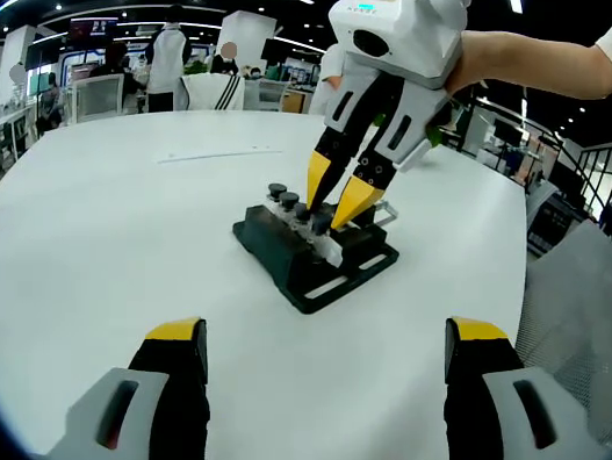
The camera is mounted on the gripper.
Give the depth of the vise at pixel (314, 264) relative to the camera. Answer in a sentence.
It's roughly 213 millimeters from the lens.
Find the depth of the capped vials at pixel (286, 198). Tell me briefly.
About 229 millimeters.
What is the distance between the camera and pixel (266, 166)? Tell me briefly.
Somewhere near 474 millimeters.
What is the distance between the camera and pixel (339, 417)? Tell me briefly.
About 122 millimeters from the camera.
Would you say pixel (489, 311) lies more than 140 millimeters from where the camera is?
yep
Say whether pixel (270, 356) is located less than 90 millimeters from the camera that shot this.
nope
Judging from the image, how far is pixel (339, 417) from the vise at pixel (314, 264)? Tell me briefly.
Roughly 129 millimeters.
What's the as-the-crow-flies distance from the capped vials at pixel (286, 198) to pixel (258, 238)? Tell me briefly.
~47 millimeters
